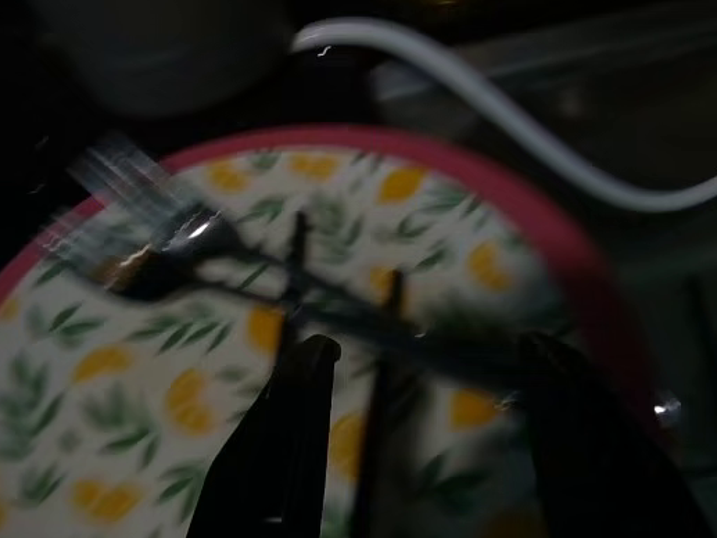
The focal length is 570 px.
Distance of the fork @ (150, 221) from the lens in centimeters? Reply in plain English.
The depth is 20.2 cm.
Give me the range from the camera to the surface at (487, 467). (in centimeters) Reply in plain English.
That's 12.9 cm.
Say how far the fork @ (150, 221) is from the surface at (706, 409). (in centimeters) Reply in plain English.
Roughly 35.5 cm in a straight line.
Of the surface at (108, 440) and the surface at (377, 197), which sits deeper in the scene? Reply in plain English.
The surface at (377, 197), it's more distant.
